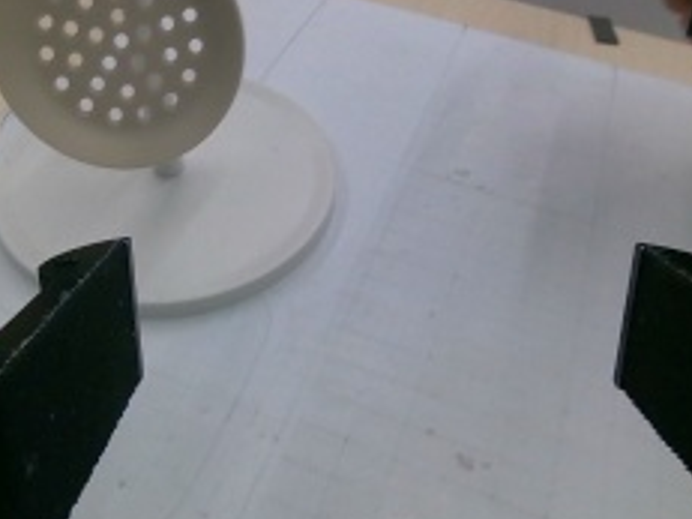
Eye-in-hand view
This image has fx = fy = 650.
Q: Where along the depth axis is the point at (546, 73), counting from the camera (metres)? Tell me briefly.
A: It's about 0.524 m away.
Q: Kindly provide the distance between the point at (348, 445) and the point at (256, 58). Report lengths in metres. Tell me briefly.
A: 0.319 m or so.
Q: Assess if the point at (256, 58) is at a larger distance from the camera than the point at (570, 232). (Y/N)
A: Y
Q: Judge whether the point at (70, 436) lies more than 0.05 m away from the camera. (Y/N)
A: Y
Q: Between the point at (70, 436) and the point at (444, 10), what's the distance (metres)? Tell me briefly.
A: Around 0.586 m, point to point.
